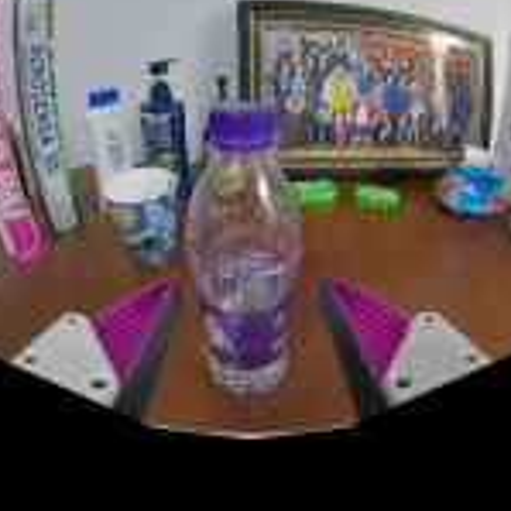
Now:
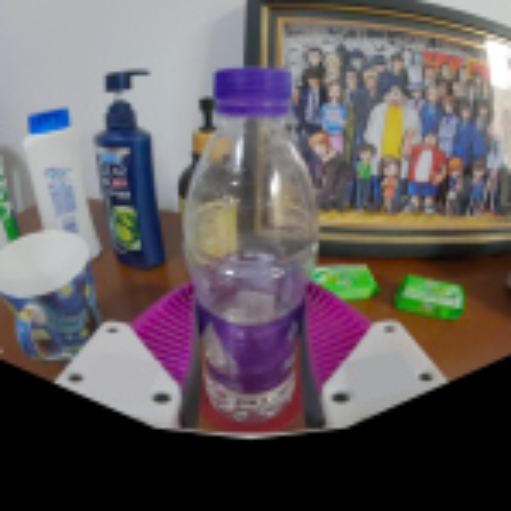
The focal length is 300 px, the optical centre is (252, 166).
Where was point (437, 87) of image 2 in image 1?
[369, 63]
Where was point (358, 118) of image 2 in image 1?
[315, 85]
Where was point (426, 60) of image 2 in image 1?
[362, 44]
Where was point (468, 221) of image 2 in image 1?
[398, 152]
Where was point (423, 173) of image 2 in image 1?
[362, 120]
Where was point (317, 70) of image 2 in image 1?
[287, 55]
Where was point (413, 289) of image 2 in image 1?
[363, 191]
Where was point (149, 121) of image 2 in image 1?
hidden
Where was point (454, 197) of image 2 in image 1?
[386, 135]
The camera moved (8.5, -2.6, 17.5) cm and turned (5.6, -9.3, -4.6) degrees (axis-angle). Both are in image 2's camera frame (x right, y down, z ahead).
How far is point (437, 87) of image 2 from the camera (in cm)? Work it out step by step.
Match in image 1: (369, 63)
Lens distortion: too large to triangulate
Depth by eye ≈ 32.9 cm
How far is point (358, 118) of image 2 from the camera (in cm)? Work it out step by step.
Match in image 1: (315, 85)
Lens distortion: too large to triangulate
Depth by eye ≈ 35.5 cm
